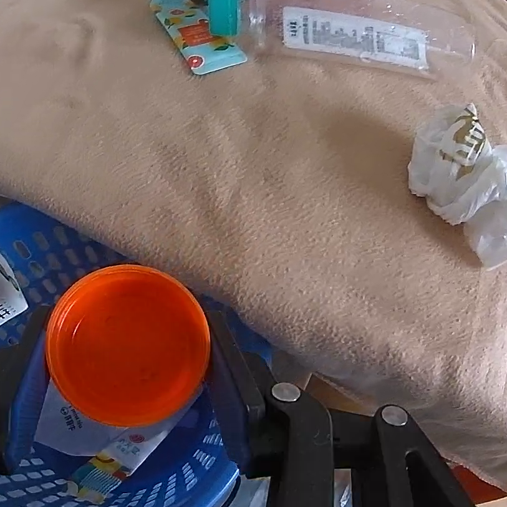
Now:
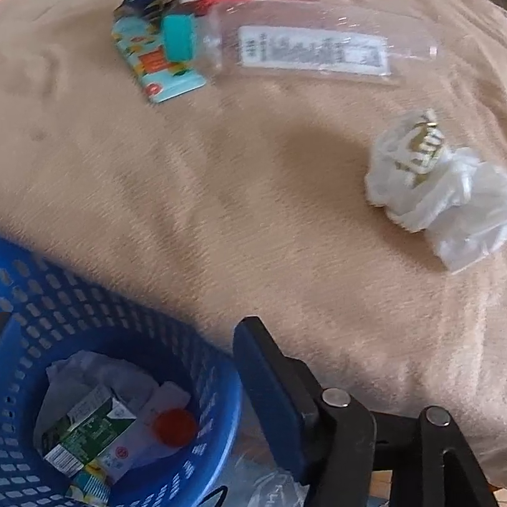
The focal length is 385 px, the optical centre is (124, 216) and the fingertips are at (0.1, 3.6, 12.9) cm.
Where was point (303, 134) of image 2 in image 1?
[344, 119]
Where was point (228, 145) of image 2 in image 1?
[270, 124]
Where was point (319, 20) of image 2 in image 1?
[361, 7]
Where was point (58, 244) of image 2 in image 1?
[91, 214]
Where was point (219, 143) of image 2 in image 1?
[261, 121]
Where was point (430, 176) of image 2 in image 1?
[473, 169]
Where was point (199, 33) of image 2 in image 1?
[244, 9]
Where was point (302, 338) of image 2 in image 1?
[345, 325]
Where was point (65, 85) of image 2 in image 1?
[100, 53]
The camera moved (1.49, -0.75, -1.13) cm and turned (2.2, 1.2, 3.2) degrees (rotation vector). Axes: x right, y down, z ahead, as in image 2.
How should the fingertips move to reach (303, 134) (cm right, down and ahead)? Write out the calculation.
Same point in image 1: (344, 119)
Lens distortion: too large to triangulate
Depth by eye ≈ 20.6 cm
Right of the camera ≈ 10.6 cm
Down from the camera ≈ -4.8 cm
From the fingertips = (right, down, depth) − fingertips = (10.6, -4.8, 20.6) − (0.1, 3.6, 12.9) = (10.5, -8.4, 7.7) cm
Between the fingers? no
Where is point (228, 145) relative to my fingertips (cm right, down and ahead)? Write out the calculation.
Same point in image 1: (270, 124)
Lens distortion: too large to triangulate
Depth by eye ≈ 21.3 cm
Right of the camera ≈ 6.0 cm
Down from the camera ≈ -4.1 cm
From the fingertips = (right, down, depth) − fingertips = (6.0, -4.1, 21.3) − (0.1, 3.6, 12.9) = (5.9, -7.7, 8.4) cm
Between the fingers? no
